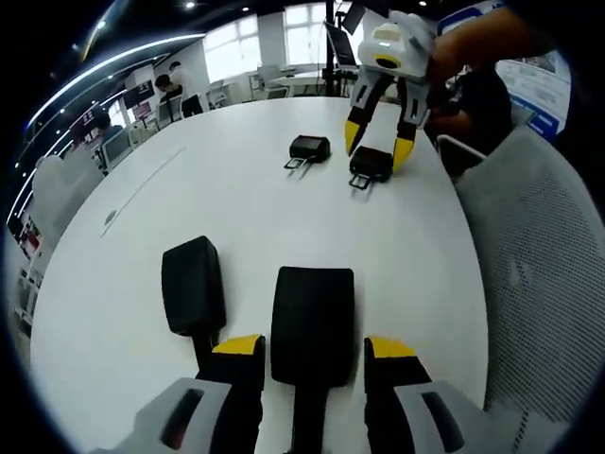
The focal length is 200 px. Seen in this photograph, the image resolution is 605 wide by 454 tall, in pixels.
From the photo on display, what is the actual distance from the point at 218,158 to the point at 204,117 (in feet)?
1.822

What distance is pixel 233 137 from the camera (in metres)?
0.353

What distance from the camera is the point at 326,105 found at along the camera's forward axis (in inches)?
19.04

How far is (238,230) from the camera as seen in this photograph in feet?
0.620

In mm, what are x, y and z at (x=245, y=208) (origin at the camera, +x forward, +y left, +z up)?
(208, 71, 34)

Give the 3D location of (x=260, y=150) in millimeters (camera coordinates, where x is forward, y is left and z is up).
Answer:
(295, 81, 145)

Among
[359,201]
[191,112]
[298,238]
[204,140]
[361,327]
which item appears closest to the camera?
[361,327]

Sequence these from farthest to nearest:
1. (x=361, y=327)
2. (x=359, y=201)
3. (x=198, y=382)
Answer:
1. (x=359, y=201)
2. (x=361, y=327)
3. (x=198, y=382)

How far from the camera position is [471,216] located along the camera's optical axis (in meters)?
0.193

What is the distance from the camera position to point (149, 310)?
13.5 cm

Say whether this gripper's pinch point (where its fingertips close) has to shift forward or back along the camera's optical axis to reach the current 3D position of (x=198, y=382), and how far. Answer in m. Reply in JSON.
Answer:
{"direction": "back", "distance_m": 0.063}

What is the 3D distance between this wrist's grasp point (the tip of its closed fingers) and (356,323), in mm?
32

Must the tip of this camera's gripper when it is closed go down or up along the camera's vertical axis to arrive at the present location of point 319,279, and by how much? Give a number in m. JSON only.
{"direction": "up", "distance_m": 0.036}

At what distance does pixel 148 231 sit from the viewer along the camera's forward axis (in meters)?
0.199

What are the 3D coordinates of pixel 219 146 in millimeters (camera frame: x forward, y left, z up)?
(333, 178, 185)

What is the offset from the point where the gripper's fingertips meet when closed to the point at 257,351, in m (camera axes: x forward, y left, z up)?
(-0.025, 0.031, 0.001)

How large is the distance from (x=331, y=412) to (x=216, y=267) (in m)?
0.141

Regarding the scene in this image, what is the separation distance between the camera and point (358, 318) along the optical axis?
132mm

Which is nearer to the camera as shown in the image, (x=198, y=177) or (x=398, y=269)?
(x=398, y=269)

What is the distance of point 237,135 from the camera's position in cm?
35.9

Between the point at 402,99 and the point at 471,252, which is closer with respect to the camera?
the point at 471,252

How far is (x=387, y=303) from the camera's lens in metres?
0.137

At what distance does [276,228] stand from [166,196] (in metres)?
0.202

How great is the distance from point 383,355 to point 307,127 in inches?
15.50

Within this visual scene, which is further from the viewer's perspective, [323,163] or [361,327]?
[323,163]

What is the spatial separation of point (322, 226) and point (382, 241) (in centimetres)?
5.7

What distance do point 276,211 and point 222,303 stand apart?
105 mm
